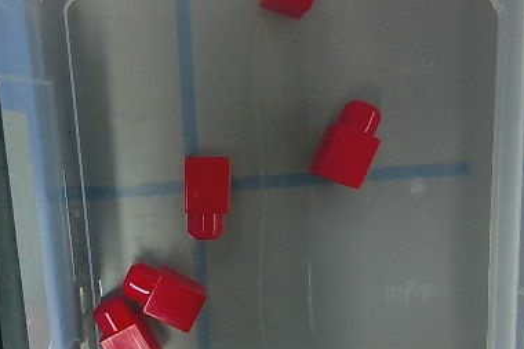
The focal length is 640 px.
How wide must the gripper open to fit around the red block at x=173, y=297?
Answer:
3.3 centimeters
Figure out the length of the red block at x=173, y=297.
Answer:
5.5 centimeters
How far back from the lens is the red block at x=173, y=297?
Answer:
44.0 centimeters
